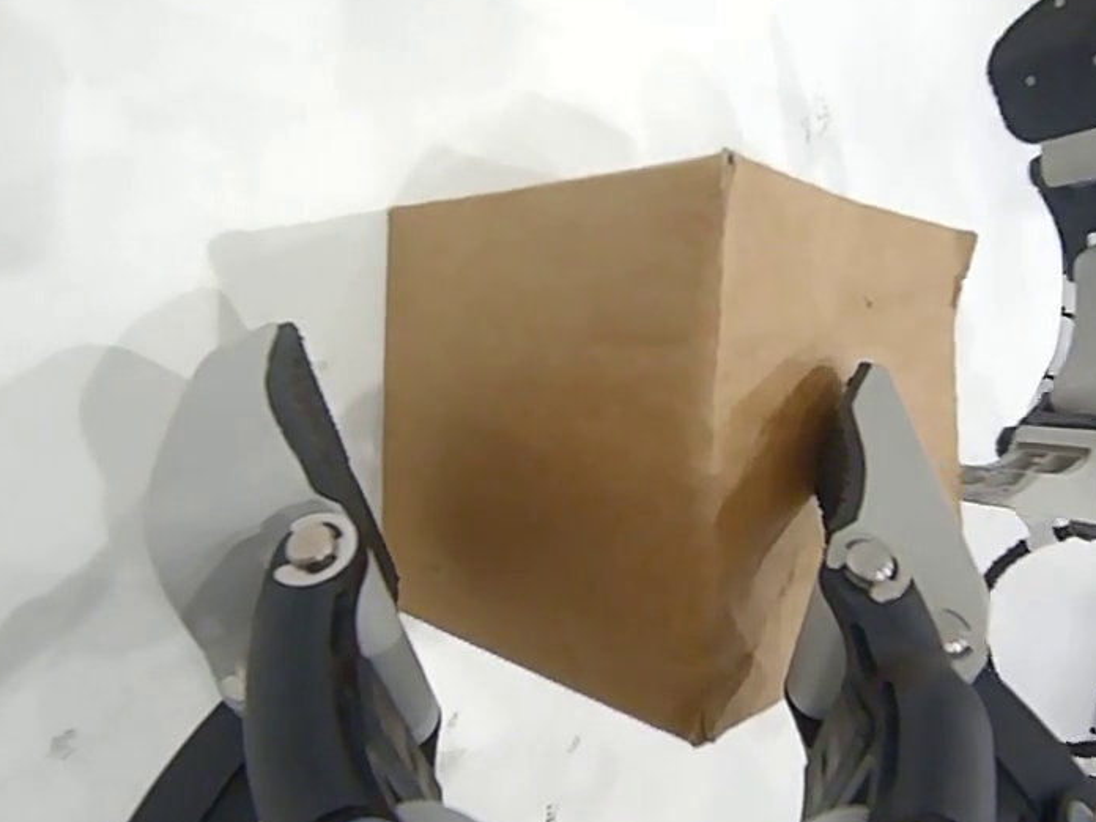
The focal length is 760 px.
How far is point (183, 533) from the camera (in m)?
0.090
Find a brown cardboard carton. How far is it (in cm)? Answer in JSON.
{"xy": [618, 369], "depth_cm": 11.2}
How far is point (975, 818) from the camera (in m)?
0.066
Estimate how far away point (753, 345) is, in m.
0.110
